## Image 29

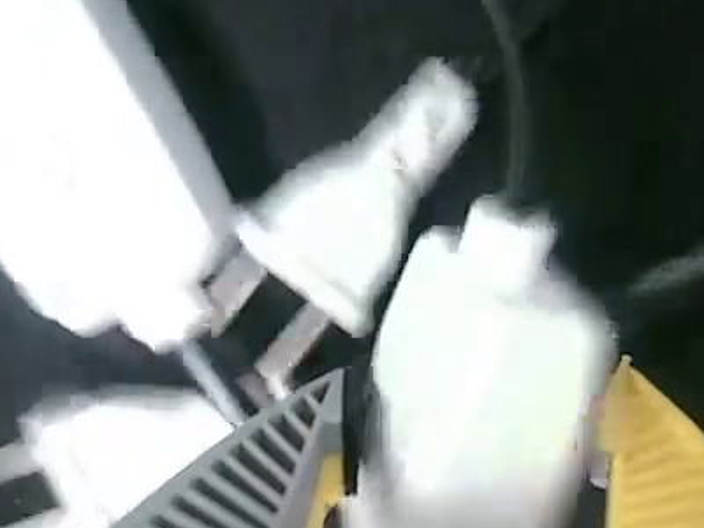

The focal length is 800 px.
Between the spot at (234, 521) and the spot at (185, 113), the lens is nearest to the spot at (234, 521).
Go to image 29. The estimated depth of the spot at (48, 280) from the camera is 11cm.
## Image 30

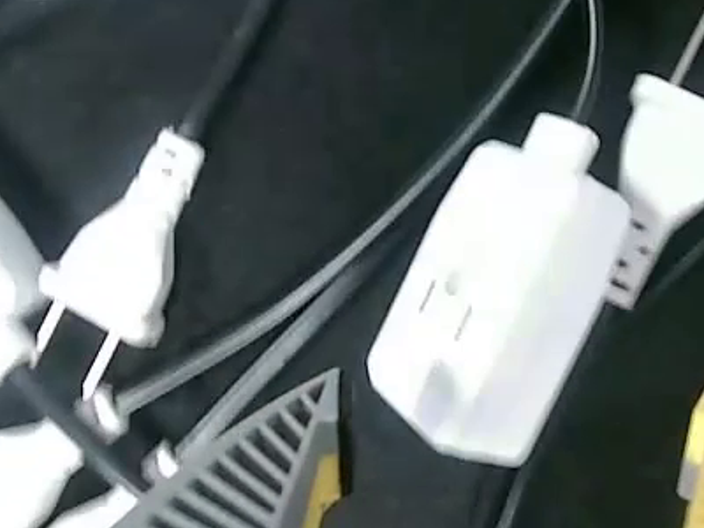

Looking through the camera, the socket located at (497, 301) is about 13cm away.
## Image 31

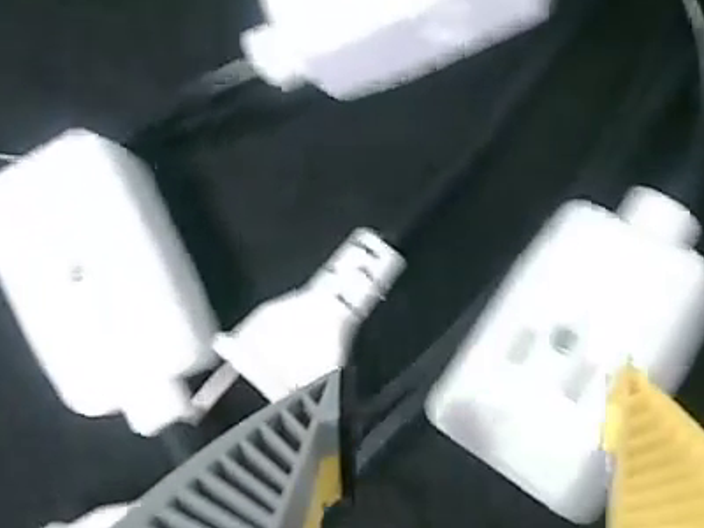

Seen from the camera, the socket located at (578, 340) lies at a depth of 13cm.
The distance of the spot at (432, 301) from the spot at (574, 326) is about 3cm.
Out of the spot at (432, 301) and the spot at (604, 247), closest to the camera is the spot at (604, 247).
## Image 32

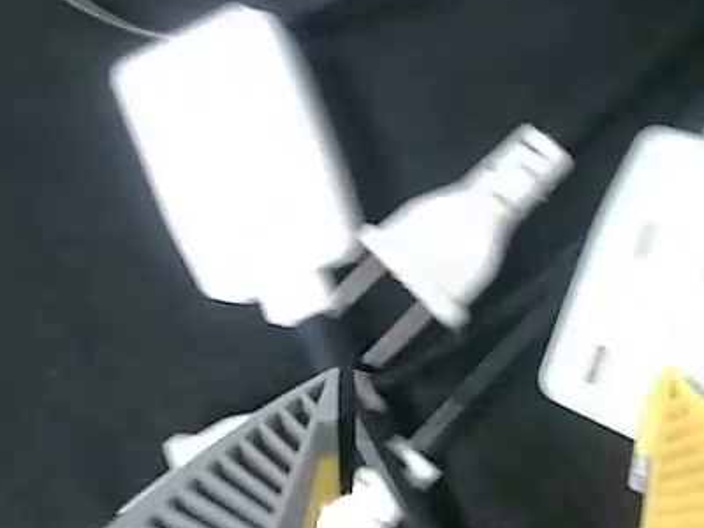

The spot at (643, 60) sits 15cm from the camera.
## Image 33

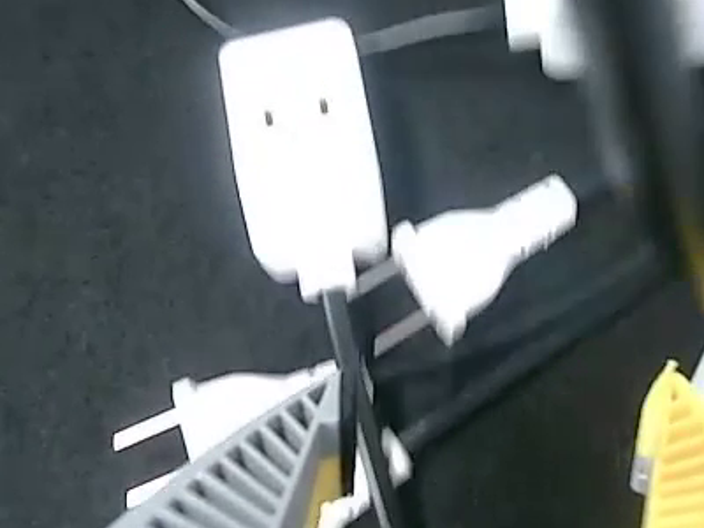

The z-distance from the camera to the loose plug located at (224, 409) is 16cm.
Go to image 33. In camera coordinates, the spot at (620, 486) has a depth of 15cm.
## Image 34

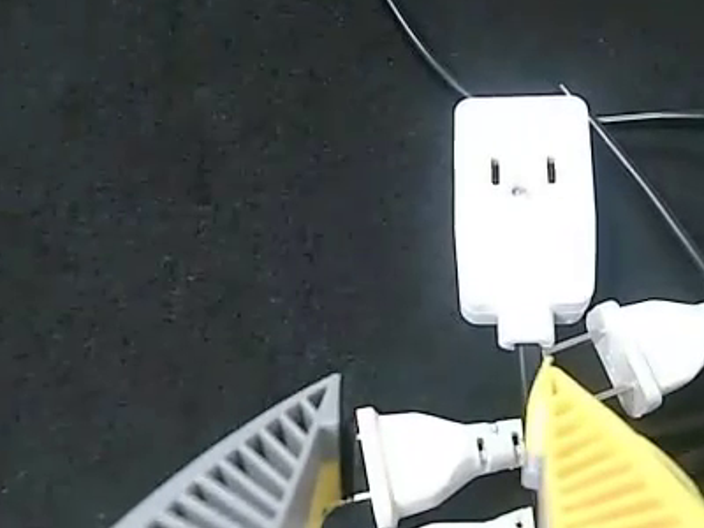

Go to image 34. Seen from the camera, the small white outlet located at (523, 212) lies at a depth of 17cm.
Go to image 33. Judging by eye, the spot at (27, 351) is 18cm from the camera.
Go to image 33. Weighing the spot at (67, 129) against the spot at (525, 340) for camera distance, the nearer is the spot at (525, 340).
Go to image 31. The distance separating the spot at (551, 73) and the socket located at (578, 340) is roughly 6cm.
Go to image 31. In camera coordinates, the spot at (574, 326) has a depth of 13cm.
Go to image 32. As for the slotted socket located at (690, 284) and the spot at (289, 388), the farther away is the spot at (289, 388).
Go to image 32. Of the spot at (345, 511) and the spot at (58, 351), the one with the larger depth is the spot at (58, 351).
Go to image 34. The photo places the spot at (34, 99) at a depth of 22cm.
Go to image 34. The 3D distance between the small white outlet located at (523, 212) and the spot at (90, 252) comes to 10cm.
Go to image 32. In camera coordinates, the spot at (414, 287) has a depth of 14cm.
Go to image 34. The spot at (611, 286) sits 18cm from the camera.
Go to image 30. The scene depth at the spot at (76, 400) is 16cm.
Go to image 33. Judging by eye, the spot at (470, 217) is 17cm from the camera.
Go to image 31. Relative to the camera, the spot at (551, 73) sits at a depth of 16cm.
